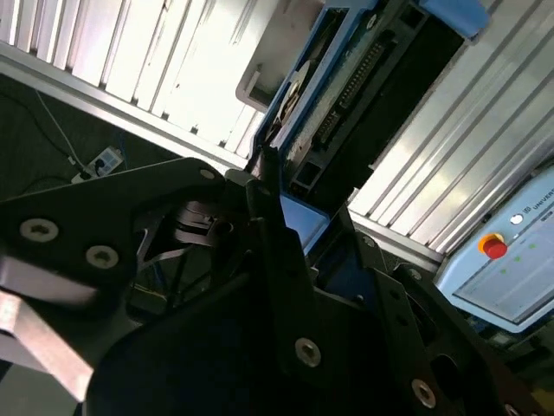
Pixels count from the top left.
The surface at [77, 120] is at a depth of 49.5 in.
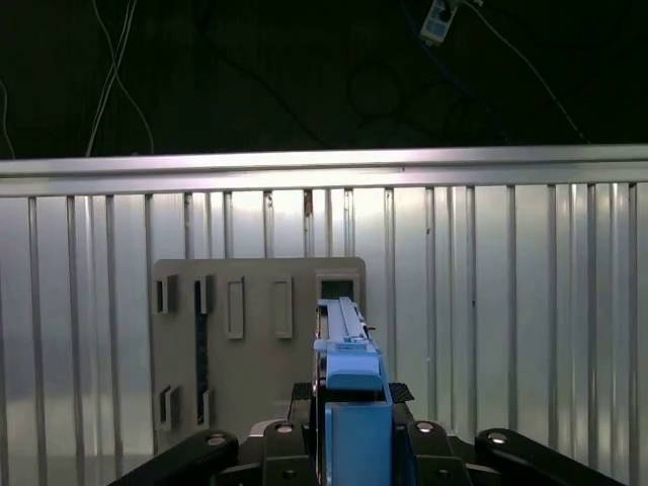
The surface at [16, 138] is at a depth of 49.5 in.
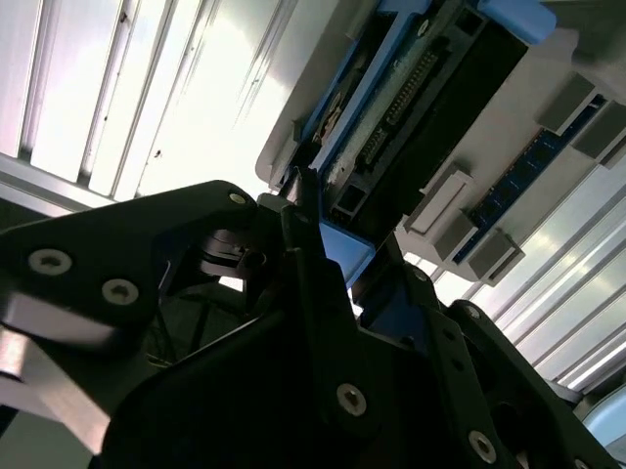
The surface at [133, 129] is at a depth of 10.3 in.
